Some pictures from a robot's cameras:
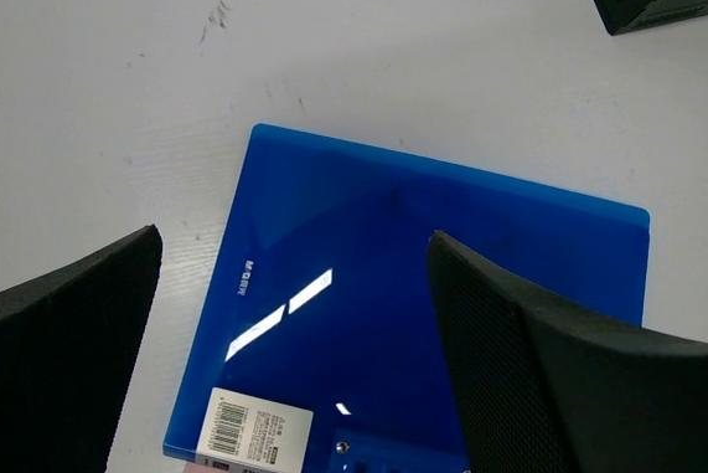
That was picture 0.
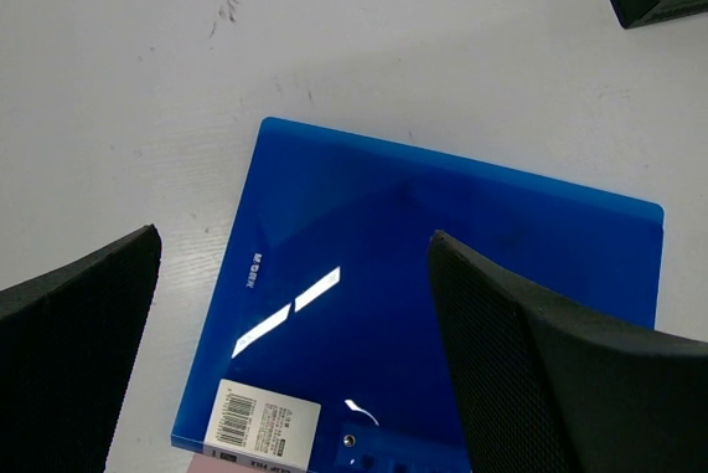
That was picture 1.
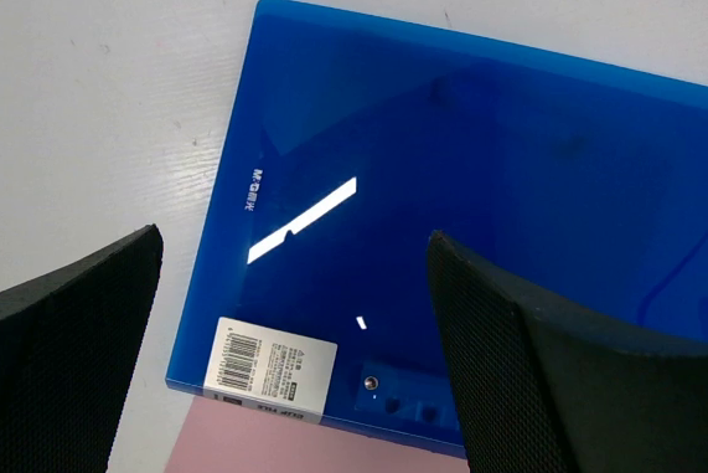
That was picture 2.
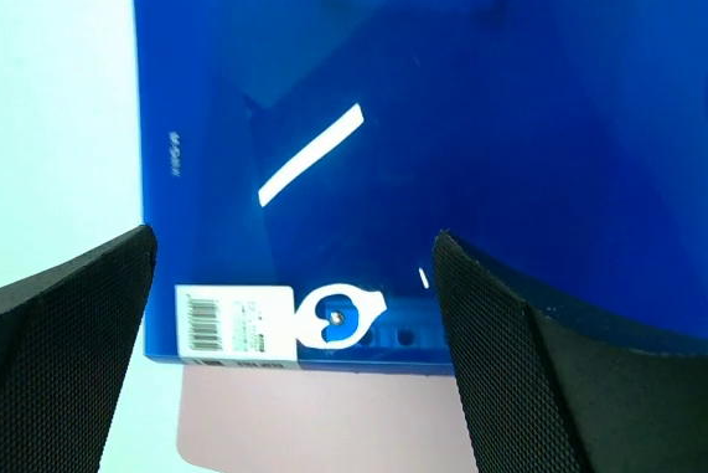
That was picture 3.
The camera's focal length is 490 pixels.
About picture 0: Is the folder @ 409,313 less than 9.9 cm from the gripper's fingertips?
no

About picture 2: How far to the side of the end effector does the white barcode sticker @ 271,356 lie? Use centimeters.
left 1.6 cm

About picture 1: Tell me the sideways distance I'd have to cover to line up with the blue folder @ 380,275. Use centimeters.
right 5.6 cm

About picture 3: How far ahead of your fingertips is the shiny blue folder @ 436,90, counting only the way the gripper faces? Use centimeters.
~11.7 cm

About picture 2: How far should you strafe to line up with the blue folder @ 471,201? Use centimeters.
right 10.1 cm

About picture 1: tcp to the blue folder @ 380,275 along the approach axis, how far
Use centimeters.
~8.9 cm

